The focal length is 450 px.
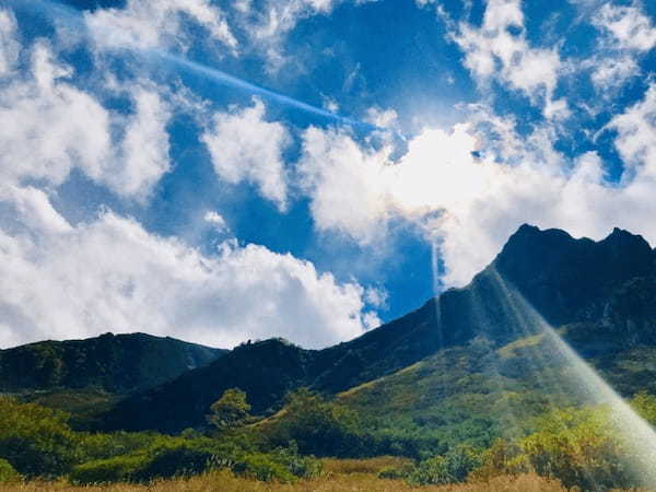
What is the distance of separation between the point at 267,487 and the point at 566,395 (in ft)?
239

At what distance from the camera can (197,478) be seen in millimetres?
10344

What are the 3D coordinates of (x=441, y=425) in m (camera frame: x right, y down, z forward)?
(15.03, 23.89, 60.22)

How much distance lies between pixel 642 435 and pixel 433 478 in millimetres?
8289

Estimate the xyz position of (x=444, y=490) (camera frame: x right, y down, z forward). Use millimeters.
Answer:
(2605, 5466, 10141)

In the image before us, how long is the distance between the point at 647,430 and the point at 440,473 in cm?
798

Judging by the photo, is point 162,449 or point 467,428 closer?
point 162,449

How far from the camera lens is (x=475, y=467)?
1745 cm

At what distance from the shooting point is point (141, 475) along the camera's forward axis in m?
16.6

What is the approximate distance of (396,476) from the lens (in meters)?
25.7

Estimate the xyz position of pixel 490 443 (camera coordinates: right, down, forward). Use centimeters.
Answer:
(1072, 1303, 2992)

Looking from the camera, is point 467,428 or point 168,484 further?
point 467,428

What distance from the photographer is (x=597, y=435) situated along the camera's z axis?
1346 centimetres

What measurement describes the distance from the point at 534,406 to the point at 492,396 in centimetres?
2037

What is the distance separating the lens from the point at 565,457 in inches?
491

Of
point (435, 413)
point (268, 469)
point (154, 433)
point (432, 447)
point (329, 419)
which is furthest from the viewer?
point (435, 413)

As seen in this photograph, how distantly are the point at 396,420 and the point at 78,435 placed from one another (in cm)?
5111

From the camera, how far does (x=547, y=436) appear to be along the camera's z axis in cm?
1430

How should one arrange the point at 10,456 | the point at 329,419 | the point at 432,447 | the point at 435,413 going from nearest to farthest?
the point at 10,456
the point at 432,447
the point at 329,419
the point at 435,413

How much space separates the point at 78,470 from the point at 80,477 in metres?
1.02

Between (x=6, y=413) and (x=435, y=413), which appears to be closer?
(x=6, y=413)

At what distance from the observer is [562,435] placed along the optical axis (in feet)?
46.0

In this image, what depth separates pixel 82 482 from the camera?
52.5ft
